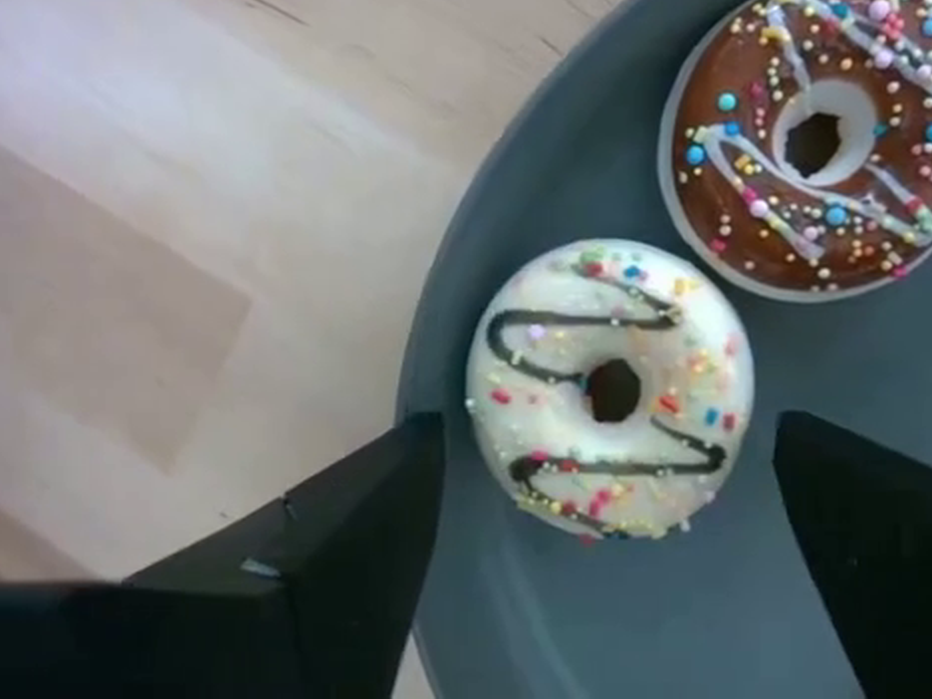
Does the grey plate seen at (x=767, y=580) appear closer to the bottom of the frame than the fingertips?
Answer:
yes
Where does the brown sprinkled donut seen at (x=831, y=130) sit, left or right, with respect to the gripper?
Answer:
right
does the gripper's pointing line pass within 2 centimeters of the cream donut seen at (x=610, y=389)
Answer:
yes
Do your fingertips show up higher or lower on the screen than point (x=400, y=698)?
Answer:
higher
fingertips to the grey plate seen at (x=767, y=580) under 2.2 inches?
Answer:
yes
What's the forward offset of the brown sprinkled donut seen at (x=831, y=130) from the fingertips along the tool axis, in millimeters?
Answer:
12
